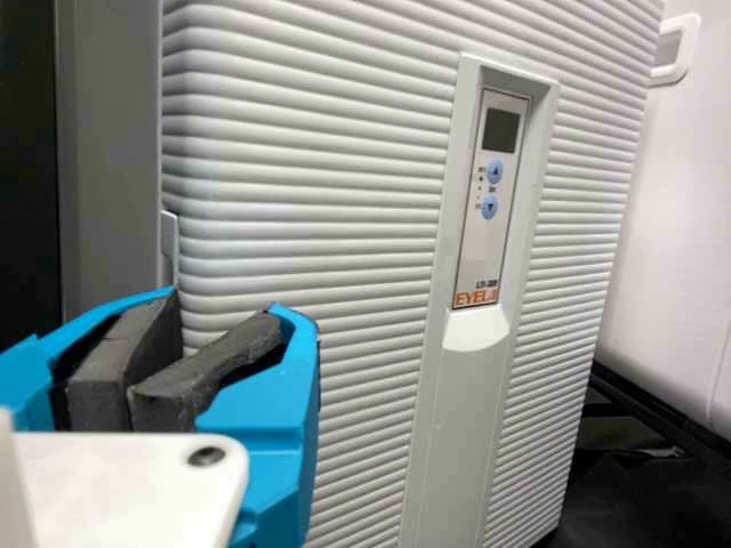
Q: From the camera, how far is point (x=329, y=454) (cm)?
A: 25.1 cm.
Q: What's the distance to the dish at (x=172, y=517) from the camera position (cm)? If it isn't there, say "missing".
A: missing
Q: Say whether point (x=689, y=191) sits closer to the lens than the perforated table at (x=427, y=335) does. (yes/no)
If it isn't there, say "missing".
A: missing
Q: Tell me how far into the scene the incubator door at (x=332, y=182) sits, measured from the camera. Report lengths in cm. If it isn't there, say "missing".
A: 21.5 cm.
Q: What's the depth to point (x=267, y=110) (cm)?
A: 19.3 cm.
